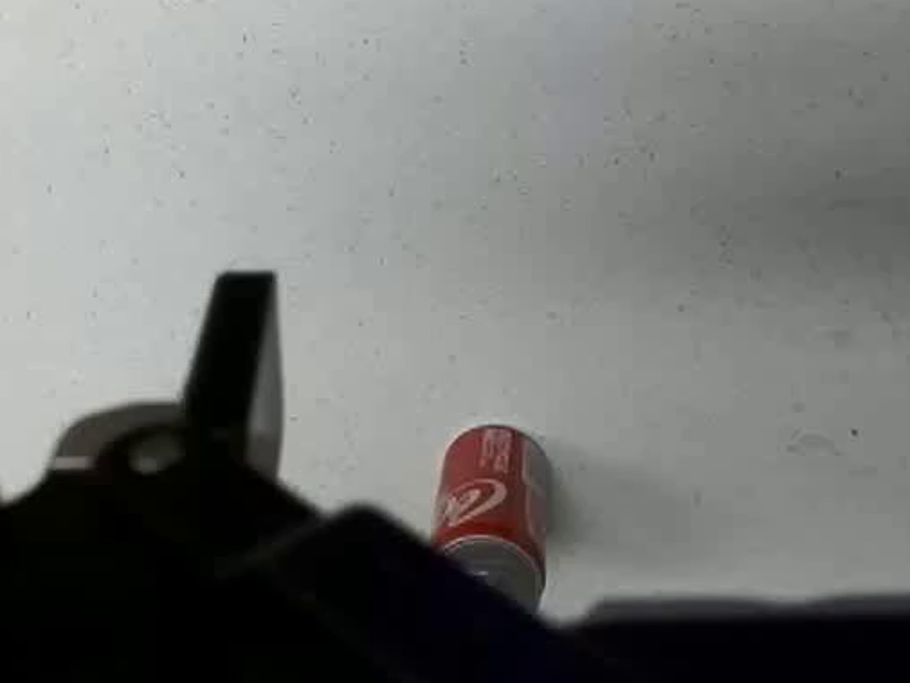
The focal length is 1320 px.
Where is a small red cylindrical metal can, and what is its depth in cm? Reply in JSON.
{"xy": [489, 530], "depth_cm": 61.9}
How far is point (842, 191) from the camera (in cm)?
64.0
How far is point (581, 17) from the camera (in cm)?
62.8
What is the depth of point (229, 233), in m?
0.687
